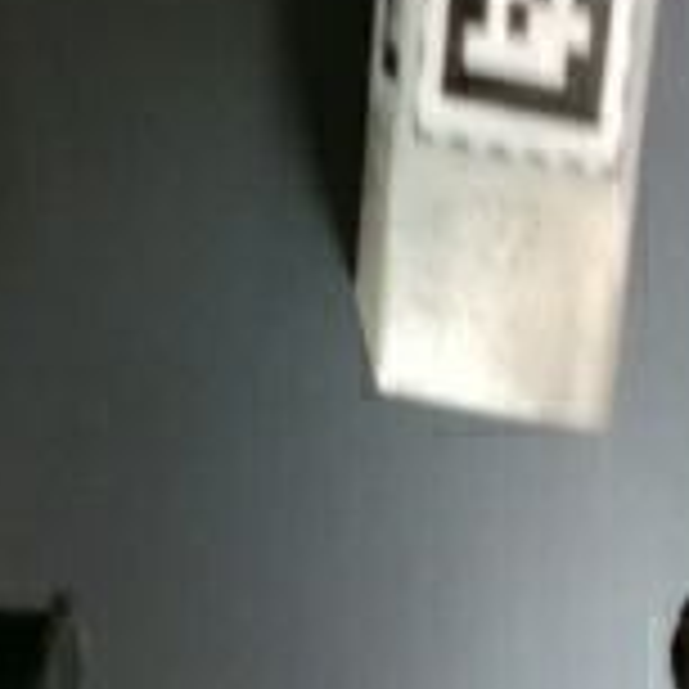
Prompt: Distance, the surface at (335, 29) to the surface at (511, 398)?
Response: 4.5 centimetres

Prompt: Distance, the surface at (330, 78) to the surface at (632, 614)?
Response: 7.7 centimetres

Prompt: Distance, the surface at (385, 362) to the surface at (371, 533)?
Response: 4.1 centimetres

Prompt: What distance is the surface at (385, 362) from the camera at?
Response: 8.8 centimetres

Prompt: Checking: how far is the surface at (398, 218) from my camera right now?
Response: 8.5 centimetres

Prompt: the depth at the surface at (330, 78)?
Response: 11.3 centimetres

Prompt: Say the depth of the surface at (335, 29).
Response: 11.2 centimetres

